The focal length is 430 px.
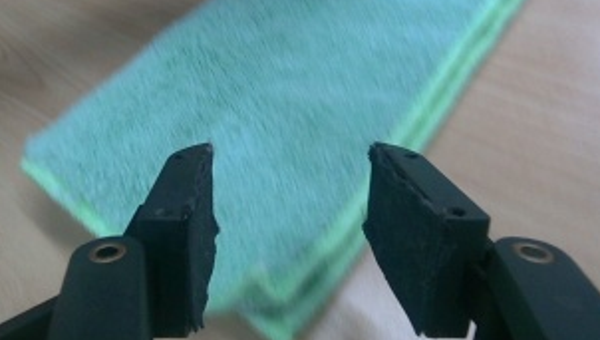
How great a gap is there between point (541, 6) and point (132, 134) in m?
0.209

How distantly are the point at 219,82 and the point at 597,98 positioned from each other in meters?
0.159

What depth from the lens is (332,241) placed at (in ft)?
0.499

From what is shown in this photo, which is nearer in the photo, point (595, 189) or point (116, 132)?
point (595, 189)

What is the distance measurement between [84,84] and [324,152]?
5.12 inches

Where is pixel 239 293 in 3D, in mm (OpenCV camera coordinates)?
(-20, 40, 141)

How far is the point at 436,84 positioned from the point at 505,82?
0.095 feet

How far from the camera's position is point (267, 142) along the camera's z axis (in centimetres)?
18.0

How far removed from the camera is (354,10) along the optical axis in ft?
0.750

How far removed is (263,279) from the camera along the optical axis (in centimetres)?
14.4

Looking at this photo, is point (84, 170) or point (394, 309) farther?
point (84, 170)

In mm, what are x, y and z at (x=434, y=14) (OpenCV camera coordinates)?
(68, -79, 224)

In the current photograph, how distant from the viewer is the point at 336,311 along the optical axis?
0.138 meters

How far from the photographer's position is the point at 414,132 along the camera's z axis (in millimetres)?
180

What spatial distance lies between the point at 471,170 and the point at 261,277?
88 millimetres

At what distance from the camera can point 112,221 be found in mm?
154

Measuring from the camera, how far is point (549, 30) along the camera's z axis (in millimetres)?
214

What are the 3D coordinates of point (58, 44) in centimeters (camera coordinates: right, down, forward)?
(-13.8, -7.2, 23.2)

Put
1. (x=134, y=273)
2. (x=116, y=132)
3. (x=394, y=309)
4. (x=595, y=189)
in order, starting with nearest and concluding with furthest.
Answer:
(x=134, y=273) < (x=394, y=309) < (x=595, y=189) < (x=116, y=132)

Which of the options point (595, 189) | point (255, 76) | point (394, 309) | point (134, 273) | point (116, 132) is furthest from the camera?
point (255, 76)

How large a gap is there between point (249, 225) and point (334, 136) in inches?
2.07

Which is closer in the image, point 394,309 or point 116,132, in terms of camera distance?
point 394,309

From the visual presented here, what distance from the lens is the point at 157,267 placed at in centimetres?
7.2
